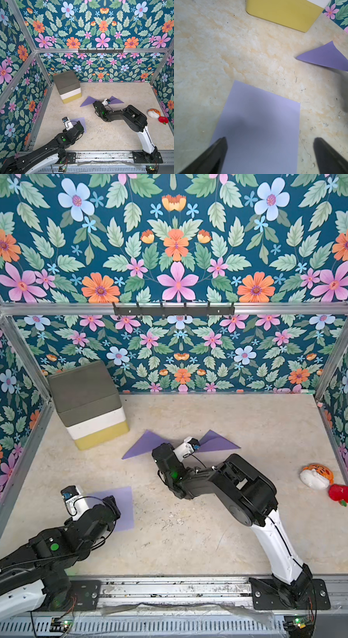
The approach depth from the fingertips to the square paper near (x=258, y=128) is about 58 mm.
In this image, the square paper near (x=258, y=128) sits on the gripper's left.
